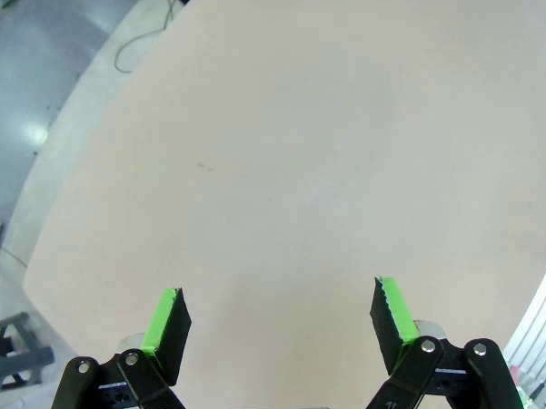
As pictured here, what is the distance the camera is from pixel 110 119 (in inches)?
16.08

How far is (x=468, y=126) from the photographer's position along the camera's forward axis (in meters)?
0.345

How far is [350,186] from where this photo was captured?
358 millimetres

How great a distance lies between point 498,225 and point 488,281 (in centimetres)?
6.8

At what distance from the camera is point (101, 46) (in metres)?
1.489

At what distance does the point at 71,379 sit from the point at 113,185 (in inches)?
14.27

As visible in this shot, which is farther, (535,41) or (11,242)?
(11,242)

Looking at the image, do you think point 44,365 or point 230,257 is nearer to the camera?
point 230,257

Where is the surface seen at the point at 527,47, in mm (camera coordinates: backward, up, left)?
(-341, 233, -376)

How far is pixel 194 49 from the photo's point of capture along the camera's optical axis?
1.318ft

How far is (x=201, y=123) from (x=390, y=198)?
0.786 ft

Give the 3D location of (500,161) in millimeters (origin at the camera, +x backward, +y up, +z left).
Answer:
(-335, 53, -279)

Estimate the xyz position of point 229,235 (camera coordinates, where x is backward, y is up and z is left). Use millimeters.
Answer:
(-370, -35, 49)

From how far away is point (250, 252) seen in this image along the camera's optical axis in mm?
365

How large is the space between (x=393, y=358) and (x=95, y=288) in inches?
15.90

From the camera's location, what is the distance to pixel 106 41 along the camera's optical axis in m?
1.488

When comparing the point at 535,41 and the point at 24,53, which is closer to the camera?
the point at 535,41

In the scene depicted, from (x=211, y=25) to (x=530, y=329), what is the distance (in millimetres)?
713

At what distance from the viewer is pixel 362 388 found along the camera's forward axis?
13.02 inches

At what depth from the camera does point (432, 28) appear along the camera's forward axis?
362 millimetres

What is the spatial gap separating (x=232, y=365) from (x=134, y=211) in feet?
0.731
